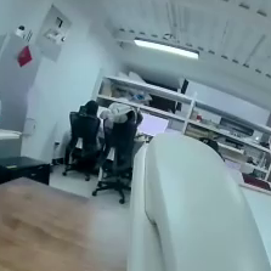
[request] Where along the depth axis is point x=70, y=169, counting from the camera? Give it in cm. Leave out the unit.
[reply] 321.4
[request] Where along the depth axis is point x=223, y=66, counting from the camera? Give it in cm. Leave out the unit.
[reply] 352.3
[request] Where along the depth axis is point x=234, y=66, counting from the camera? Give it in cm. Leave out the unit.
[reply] 342.4
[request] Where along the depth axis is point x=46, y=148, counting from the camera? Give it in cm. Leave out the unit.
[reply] 294.7
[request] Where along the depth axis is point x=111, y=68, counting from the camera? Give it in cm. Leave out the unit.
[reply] 432.9
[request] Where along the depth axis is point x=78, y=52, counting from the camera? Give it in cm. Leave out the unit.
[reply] 305.2
